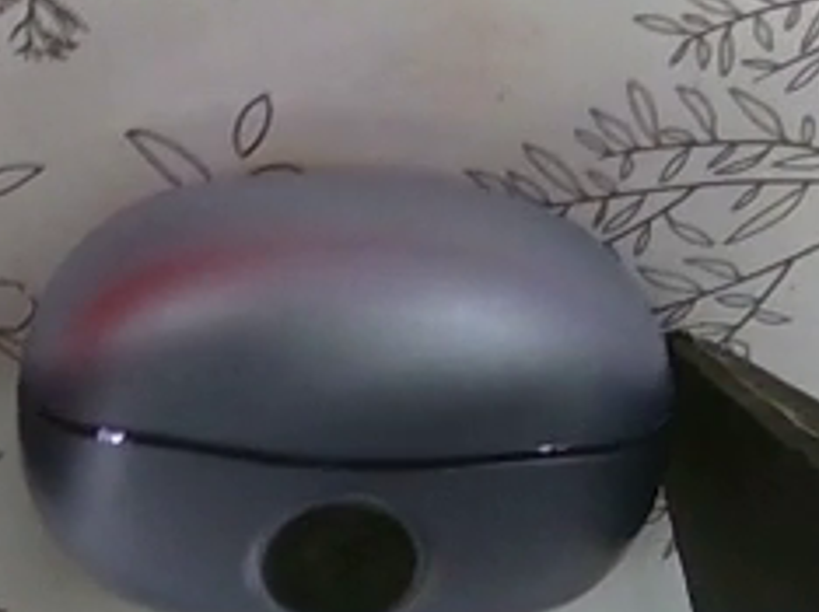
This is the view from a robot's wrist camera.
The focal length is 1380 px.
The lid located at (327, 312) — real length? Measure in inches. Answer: 2.2 in.
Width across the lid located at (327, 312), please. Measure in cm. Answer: 2.6 cm.
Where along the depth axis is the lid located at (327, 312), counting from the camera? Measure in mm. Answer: 120 mm.
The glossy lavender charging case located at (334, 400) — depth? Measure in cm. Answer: 12.1 cm.
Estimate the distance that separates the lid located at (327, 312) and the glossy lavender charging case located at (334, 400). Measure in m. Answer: 0.008 m.
